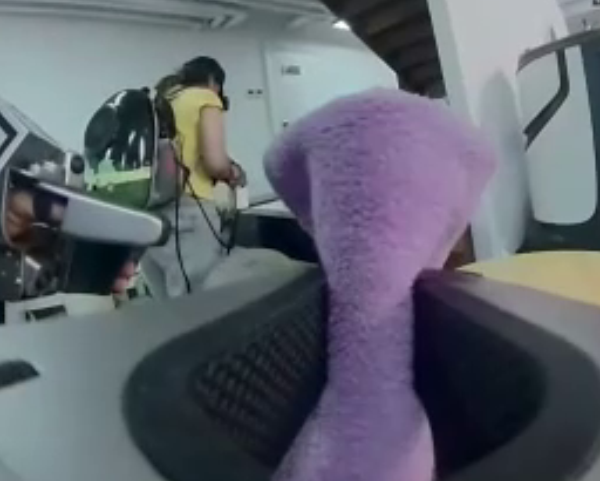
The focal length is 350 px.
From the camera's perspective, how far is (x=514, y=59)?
62.56 inches

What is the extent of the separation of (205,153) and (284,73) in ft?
10.26

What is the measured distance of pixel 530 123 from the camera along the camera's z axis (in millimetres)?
1282

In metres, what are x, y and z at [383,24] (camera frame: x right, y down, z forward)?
(0.678, -1.789, 2.550)

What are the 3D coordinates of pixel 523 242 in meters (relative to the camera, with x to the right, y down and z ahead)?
(1.073, 0.079, 1.585)

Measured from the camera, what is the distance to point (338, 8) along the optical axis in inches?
99.57

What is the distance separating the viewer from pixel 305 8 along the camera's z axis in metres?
3.13

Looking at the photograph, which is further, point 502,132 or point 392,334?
point 502,132

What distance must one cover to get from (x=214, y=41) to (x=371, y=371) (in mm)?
3963

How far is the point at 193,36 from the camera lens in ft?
10.55

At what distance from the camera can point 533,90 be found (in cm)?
119.2

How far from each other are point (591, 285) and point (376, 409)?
2.262ft

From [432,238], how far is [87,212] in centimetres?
23.9

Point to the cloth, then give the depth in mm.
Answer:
(364, 294), 106 mm

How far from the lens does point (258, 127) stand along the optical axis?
3.80m

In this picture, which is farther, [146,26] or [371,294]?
[146,26]

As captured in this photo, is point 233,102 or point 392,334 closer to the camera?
point 392,334

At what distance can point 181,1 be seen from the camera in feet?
8.99
